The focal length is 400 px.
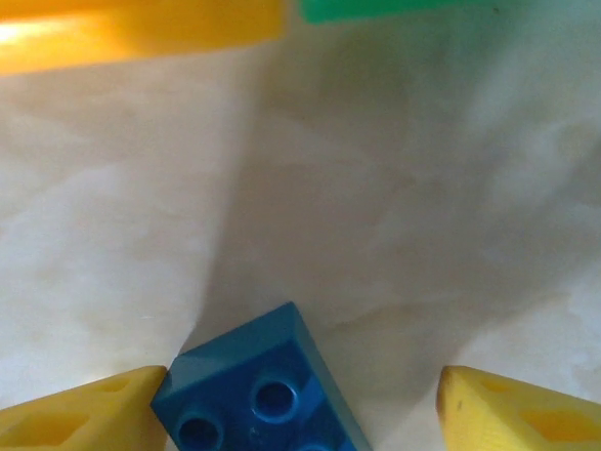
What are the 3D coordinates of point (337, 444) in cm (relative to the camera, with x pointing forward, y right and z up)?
(7.9, 0.7, -4.4)

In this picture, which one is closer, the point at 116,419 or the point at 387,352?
the point at 116,419

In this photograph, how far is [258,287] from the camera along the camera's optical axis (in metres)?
0.094

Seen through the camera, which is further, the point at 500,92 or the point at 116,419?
the point at 500,92

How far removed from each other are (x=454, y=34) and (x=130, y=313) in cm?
9.5

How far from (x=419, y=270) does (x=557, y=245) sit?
3.4 cm

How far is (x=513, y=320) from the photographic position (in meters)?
0.097

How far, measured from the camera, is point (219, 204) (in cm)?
9.0

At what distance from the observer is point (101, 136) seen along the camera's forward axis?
0.087 meters

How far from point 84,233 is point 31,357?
1.33 inches

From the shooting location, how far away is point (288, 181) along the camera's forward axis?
9.0 centimetres

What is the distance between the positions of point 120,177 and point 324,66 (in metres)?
0.050

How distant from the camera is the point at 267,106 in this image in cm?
8.7

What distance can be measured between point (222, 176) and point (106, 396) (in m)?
0.049

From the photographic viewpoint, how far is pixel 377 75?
0.086 meters

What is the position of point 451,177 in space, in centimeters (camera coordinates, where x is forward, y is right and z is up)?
(9.1, 3.4, 1.1)

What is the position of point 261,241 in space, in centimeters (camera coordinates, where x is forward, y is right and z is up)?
(9.2, -0.9, -0.4)

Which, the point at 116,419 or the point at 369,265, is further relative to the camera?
the point at 369,265

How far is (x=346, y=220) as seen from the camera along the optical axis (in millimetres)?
92

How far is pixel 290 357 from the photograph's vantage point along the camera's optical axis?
7.7cm
